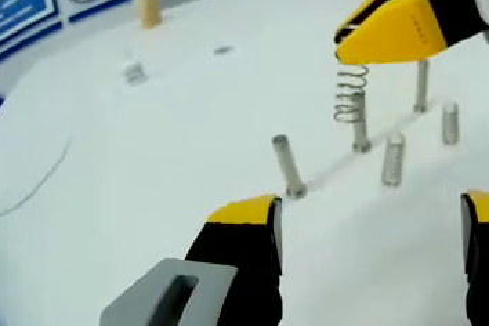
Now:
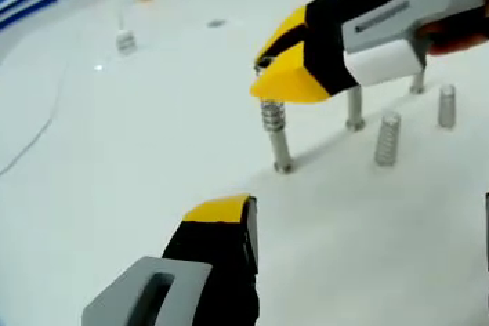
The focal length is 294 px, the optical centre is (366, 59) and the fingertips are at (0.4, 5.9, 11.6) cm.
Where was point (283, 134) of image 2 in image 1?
[293, 163]
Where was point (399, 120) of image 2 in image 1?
[404, 140]
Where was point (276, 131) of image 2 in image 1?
[286, 160]
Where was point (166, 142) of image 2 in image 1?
[182, 170]
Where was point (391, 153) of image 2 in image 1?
[397, 173]
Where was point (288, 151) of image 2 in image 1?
[298, 177]
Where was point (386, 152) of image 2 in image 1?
[392, 172]
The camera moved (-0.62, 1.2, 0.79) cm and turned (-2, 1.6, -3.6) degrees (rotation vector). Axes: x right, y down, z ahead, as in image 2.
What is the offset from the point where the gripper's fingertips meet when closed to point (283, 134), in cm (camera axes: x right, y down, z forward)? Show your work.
In image 1: (293, 163)
Lens distortion: too large to triangulate
Depth by eye ≈ 19.0 cm
Right of the camera ≈ -5.6 cm
Down from the camera ≈ 5.1 cm
From the fingertips = (right, down, depth) − fingertips = (-5.6, 5.1, 19.0) − (0.4, 5.9, 11.6) = (-6.0, -0.8, 7.4) cm
Between the fingers? no
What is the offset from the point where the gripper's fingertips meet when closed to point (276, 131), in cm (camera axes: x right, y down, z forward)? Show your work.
In image 1: (286, 160)
Lens distortion: too large to triangulate
Depth by eye ≈ 18.5 cm
Right of the camera ≈ -5.9 cm
Down from the camera ≈ 4.8 cm
From the fingertips = (right, down, depth) − fingertips = (-5.9, 4.8, 18.5) − (0.4, 5.9, 11.6) = (-6.3, -1.1, 6.9) cm
Between the fingers? no
